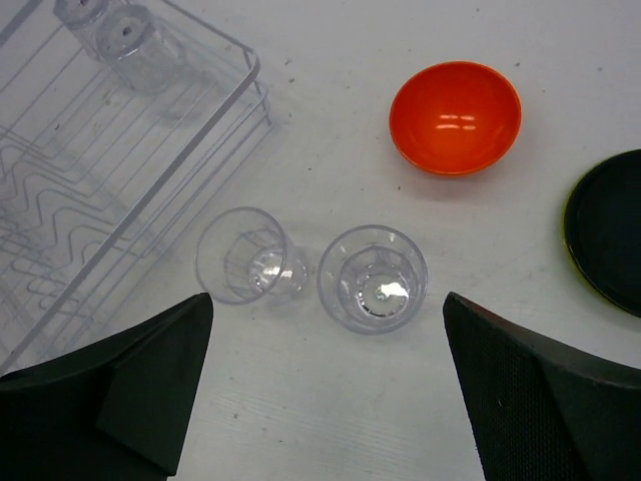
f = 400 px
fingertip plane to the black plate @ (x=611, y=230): 135 mm
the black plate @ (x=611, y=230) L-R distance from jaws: right: 236 mm
